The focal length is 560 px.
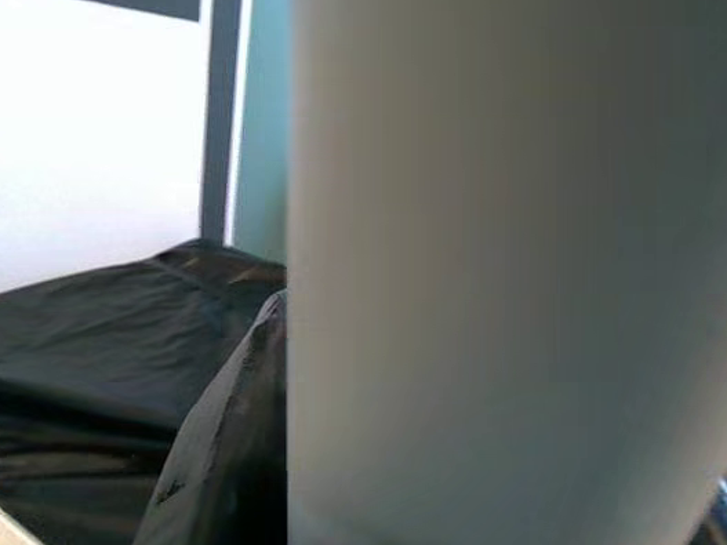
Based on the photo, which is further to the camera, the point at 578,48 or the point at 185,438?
the point at 185,438

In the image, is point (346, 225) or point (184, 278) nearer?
point (346, 225)

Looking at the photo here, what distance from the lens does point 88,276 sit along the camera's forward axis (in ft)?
2.51

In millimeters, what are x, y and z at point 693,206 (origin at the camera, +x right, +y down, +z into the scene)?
(25, -5, 42)

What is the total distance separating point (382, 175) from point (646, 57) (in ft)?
0.07

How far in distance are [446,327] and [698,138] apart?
2.5 cm

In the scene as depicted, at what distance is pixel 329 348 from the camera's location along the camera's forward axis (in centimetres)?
5.6

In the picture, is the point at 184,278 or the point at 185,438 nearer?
the point at 185,438

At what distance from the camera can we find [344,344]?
55 mm

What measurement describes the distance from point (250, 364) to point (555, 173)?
1.74 inches

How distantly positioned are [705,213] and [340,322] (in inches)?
1.27

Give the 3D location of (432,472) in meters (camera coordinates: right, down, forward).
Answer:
(0.007, 0.021, 0.057)

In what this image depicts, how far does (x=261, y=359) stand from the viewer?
0.07 meters

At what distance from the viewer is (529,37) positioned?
0.04m

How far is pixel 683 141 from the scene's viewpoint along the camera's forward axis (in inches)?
1.61

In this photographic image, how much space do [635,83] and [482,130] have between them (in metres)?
0.01

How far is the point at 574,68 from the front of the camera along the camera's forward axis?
4.1 centimetres

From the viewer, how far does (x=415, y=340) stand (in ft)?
0.17

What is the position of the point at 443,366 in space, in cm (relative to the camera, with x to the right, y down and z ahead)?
(0.8, 0.9, 5.2)

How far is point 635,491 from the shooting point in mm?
55

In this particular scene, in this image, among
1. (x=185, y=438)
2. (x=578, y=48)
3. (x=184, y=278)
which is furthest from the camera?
(x=184, y=278)

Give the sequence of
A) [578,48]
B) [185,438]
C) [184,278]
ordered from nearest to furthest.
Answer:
[578,48] → [185,438] → [184,278]
